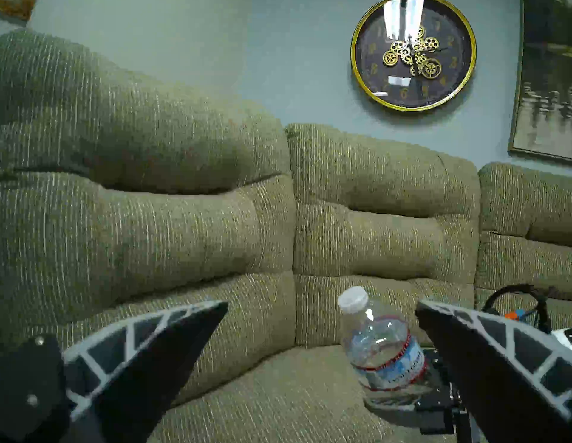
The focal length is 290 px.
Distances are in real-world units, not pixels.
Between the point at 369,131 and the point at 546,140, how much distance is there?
2.817ft

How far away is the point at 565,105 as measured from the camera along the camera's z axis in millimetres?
1058

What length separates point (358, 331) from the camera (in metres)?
0.25

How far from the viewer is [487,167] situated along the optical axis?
983 millimetres

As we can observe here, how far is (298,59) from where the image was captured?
149.1 cm

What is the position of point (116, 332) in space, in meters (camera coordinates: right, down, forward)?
(-0.046, 0.030, 0.076)

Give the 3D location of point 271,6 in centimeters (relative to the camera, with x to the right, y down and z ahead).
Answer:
(-10.0, -118.8, 150.6)

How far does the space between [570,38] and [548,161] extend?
0.65 m

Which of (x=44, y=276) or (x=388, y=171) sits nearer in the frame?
(x=44, y=276)

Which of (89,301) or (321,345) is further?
(321,345)

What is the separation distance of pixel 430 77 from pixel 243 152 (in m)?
1.09

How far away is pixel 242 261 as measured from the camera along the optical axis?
66.6 cm

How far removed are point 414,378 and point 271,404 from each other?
37.1 centimetres

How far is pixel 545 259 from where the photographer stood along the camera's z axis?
0.82 meters

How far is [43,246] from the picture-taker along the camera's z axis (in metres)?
0.39

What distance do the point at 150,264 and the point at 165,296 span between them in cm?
8.2

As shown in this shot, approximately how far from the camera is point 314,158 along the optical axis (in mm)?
858

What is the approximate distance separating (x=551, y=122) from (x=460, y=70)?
19.81 inches

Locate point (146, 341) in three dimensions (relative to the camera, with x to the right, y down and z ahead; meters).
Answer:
(-0.038, 0.032, 0.076)

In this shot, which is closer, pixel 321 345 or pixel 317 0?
pixel 321 345

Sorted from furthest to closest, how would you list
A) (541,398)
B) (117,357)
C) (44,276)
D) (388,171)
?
1. (388,171)
2. (44,276)
3. (117,357)
4. (541,398)

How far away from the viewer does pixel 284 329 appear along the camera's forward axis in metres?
0.73

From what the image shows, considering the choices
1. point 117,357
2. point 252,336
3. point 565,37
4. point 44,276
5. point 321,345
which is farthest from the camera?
point 565,37
